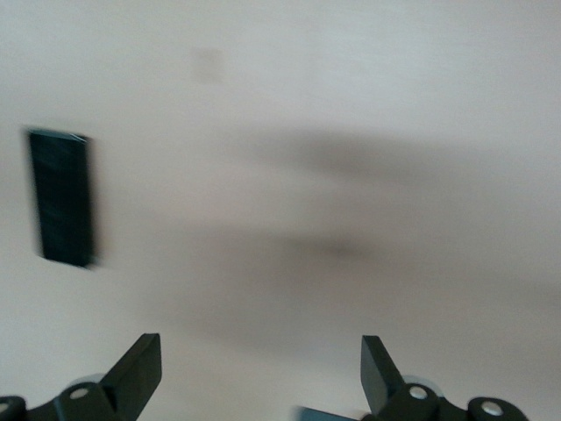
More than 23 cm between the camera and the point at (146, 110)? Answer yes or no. yes
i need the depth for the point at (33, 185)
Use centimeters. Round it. 39 cm
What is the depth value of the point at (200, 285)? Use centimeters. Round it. 40 cm
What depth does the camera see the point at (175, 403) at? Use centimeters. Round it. 47 cm
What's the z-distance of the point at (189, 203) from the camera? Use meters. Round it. 0.36 m
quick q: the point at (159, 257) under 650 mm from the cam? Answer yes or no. yes
